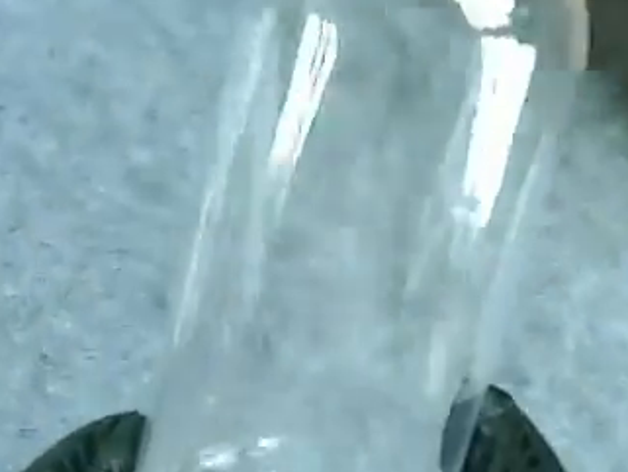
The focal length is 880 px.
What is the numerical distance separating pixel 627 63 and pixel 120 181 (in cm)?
13.6

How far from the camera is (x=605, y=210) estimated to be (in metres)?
0.236

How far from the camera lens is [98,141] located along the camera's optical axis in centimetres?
23.0

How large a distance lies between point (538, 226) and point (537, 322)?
2.6cm

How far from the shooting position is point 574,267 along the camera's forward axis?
0.782 feet

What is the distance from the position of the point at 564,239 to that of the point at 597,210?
0.038 feet

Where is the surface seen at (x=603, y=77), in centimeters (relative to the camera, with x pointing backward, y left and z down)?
(-23.2, -7.6, -4.1)

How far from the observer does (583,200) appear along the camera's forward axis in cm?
23.6

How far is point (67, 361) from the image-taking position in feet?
0.774

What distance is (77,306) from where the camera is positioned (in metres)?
0.235

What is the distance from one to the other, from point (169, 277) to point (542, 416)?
11.0 cm

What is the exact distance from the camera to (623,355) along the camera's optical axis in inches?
9.52

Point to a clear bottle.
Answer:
[372, 181]

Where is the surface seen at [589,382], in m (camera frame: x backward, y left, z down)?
(-0.243, -0.076, 0.041)

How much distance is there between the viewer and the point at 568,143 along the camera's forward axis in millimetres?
234
